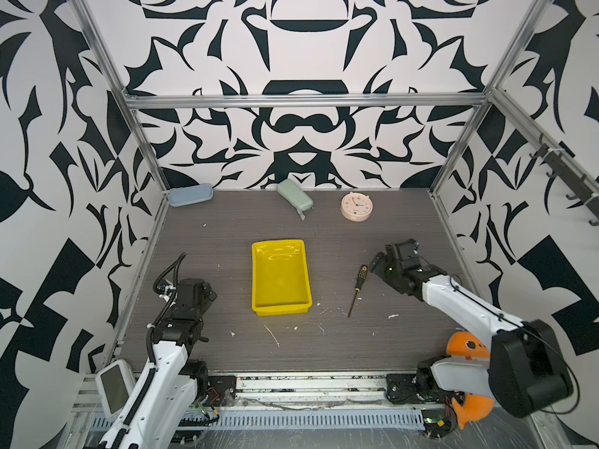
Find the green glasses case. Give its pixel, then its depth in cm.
(302, 203), 115.4 cm
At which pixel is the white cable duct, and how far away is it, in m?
(193, 419), 0.741 m
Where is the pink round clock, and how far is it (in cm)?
(355, 207), 114.3 cm
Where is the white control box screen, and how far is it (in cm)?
(108, 379), 73.6 cm
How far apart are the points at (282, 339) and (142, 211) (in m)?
0.720
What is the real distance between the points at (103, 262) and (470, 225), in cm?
124.8
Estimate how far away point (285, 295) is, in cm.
91.3
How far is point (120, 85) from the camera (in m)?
0.909
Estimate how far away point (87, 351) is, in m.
0.793
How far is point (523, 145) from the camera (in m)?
0.817
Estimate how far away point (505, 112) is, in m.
0.850
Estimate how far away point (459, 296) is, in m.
0.542
